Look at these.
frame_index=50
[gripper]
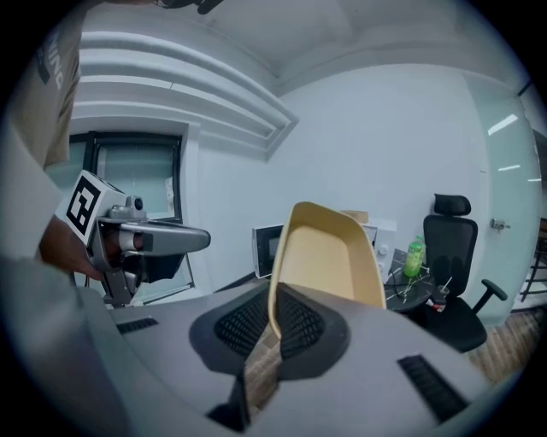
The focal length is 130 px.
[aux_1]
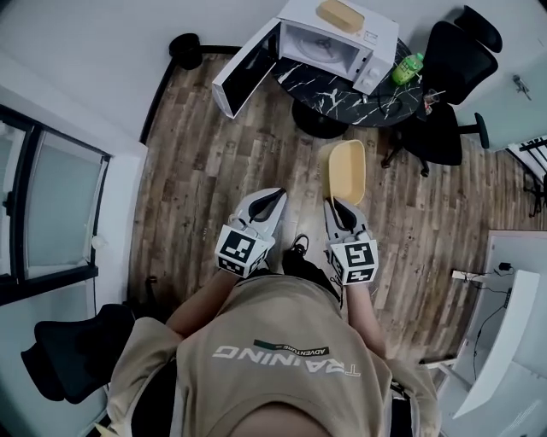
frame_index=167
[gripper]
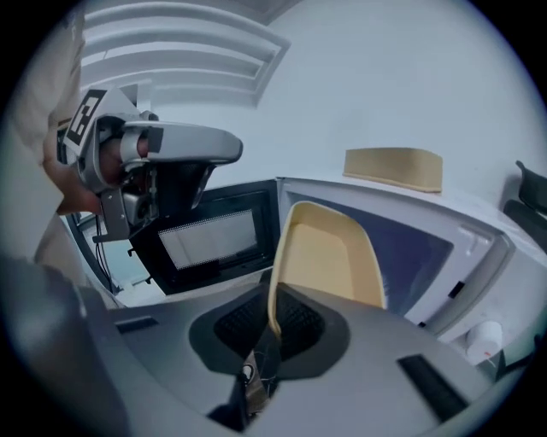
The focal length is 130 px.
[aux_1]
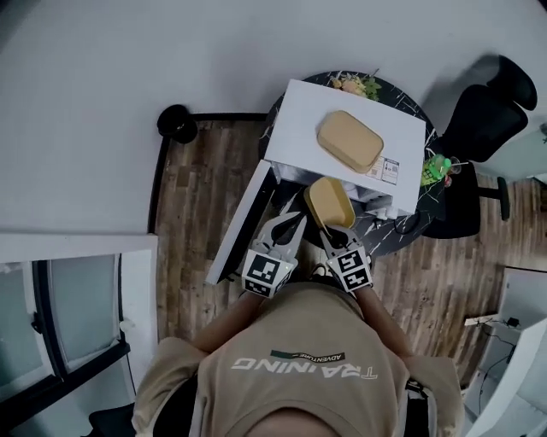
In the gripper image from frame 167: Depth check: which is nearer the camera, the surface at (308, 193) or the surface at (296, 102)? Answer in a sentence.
That would be the surface at (308, 193).
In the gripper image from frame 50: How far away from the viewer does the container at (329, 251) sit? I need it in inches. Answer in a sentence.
The camera is 6.7 inches from the container at (329, 251).
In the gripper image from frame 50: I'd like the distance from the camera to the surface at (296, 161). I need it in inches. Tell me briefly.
About 54.3 inches.
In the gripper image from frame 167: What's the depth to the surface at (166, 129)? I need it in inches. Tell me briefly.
2.5 inches.
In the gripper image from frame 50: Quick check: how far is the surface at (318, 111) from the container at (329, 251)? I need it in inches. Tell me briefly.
Around 62.2 inches.
